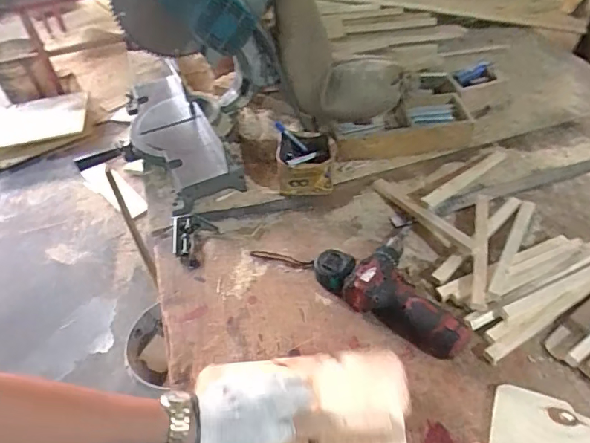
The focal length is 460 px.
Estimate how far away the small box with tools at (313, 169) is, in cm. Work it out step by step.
Edges: (306, 132), (306, 196)
Physical span: about 12.9 cm
Span in pixels = 196 - 132 = 64 px
Distance = focal length * physical span / span in pixels = 460 * 12.9 / 64 = 92.7 cm
